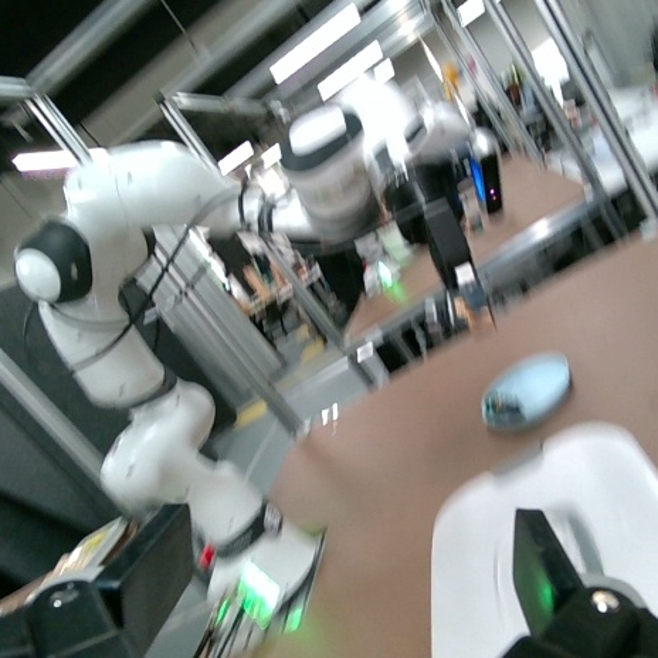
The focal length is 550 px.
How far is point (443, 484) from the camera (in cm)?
95.8
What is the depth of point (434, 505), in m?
0.92
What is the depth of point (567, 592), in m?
0.11
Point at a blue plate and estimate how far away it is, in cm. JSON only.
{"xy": [533, 387], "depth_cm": 102.5}
